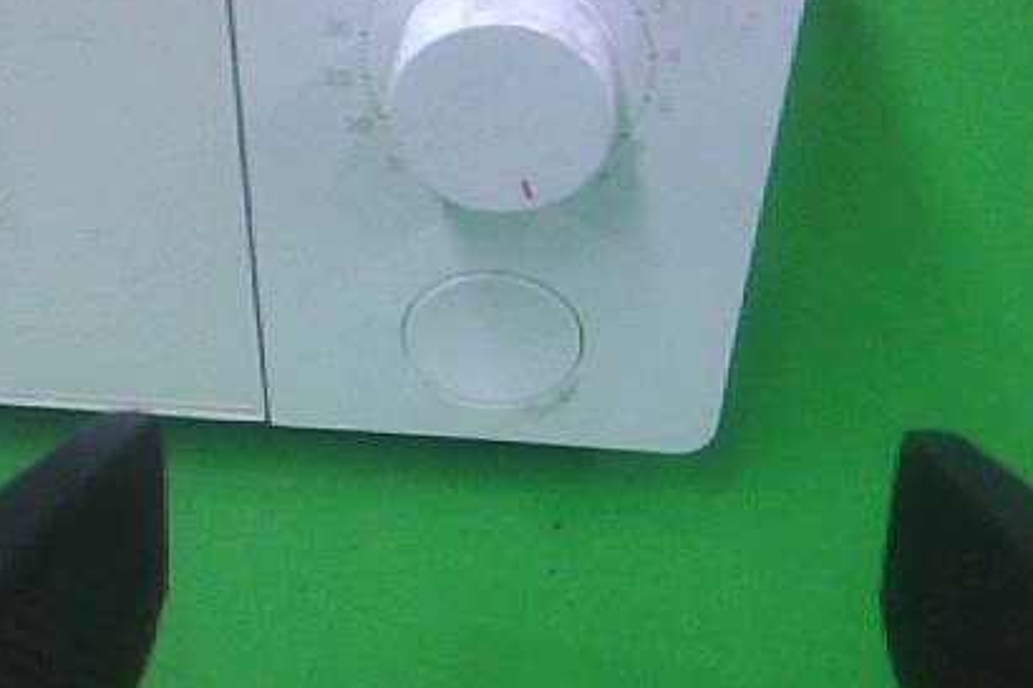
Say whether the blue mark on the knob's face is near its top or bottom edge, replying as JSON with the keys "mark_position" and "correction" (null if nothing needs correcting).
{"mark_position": "bottom", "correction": "The mark on the knob is red, not blue."}
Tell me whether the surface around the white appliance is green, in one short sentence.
Yes, the surface around the appliance is green.
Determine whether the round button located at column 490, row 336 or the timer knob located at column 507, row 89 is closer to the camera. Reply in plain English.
Of the two, the round button located at column 490, row 336 and the timer knob located at column 507, row 89, the one nearest the camera is the timer knob.
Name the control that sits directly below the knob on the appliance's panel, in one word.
Button
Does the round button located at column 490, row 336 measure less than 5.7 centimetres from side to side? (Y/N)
Y
